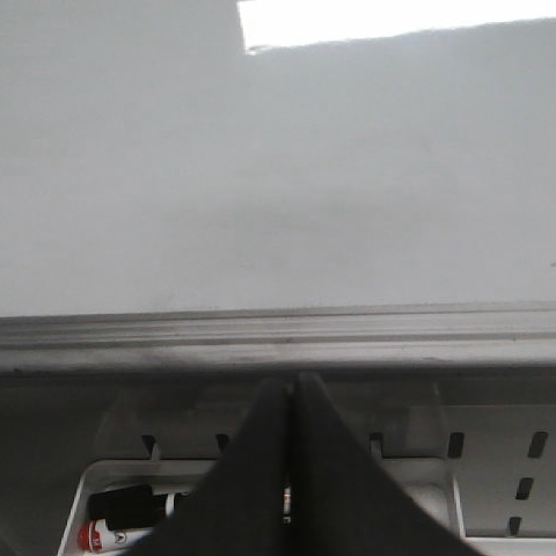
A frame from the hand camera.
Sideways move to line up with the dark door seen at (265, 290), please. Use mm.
no dark door in view
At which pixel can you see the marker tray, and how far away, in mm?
(268, 487), 75mm
